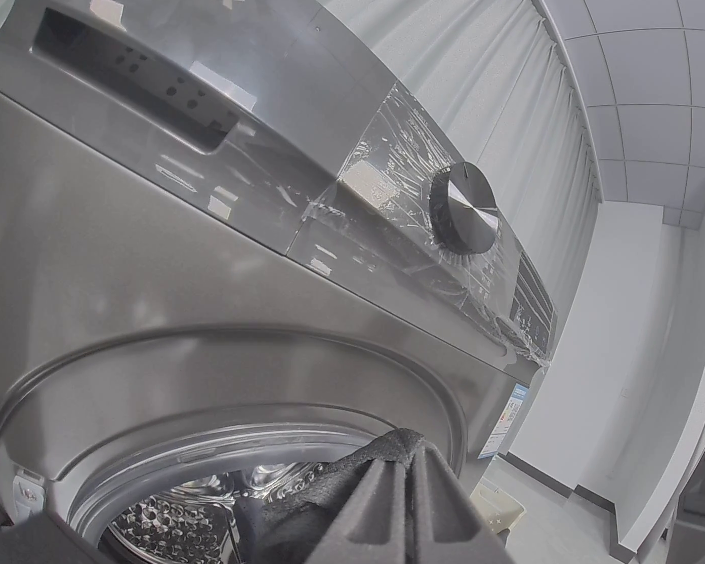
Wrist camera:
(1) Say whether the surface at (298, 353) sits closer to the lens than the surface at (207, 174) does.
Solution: Nope
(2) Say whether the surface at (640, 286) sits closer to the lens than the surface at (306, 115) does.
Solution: Nope
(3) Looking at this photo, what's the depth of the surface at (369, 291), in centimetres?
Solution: ~15.1 cm
